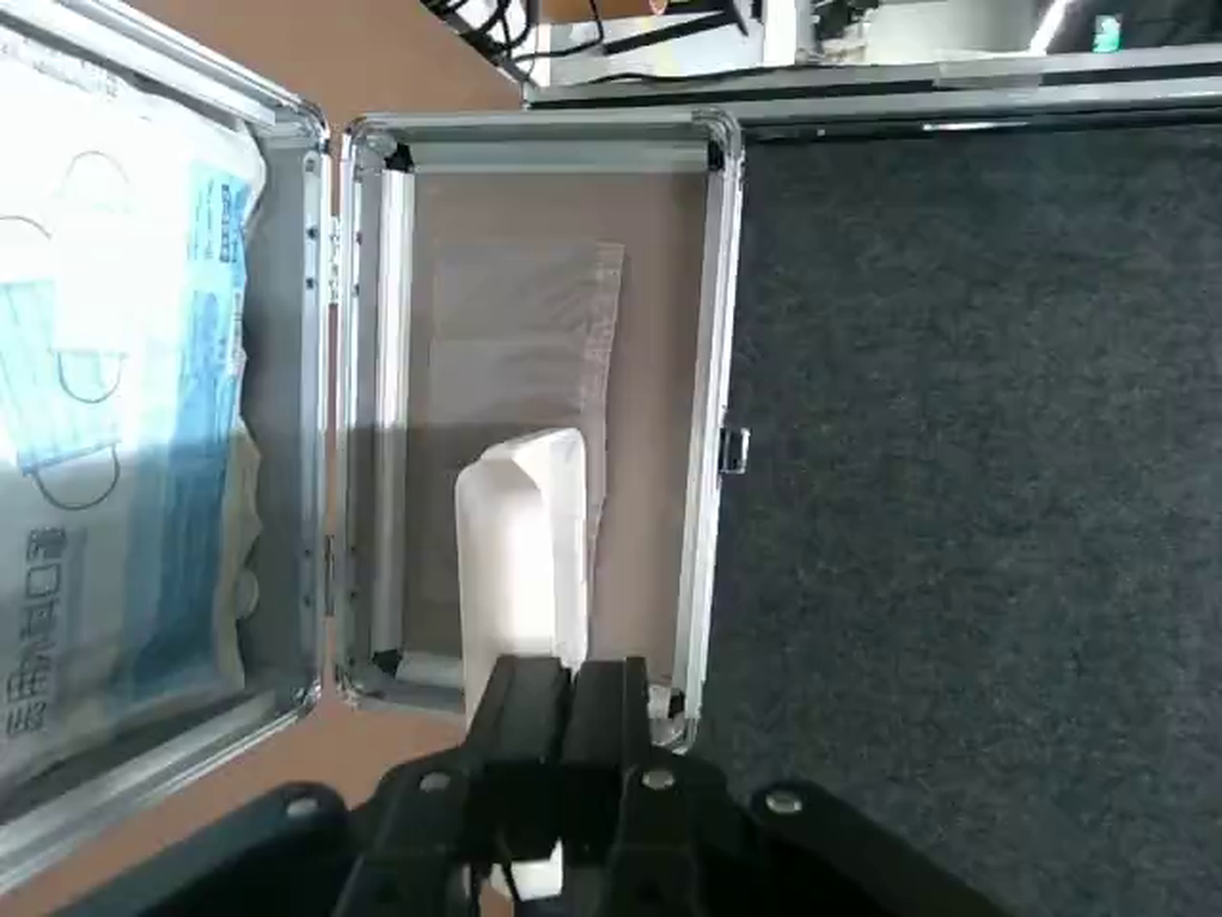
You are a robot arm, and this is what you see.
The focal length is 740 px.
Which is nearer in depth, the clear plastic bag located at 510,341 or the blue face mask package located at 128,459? the blue face mask package
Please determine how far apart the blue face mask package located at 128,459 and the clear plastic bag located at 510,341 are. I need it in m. ~0.149 meters
